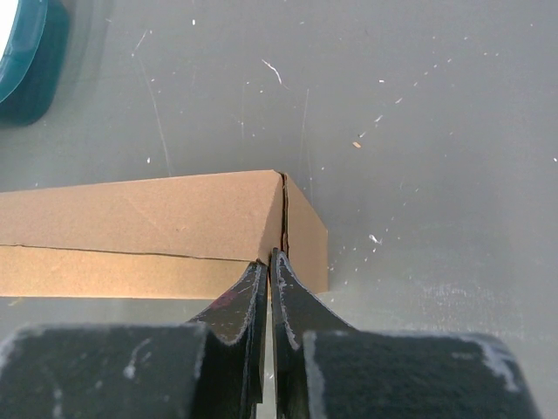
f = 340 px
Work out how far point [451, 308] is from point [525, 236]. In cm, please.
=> 9 centimeters
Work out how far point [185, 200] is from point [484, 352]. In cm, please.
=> 17 centimeters
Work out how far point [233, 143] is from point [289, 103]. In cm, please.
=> 8 centimeters
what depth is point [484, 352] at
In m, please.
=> 0.03 meters
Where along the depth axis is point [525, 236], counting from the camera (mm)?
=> 294 millimeters
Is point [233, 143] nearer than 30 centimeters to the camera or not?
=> no
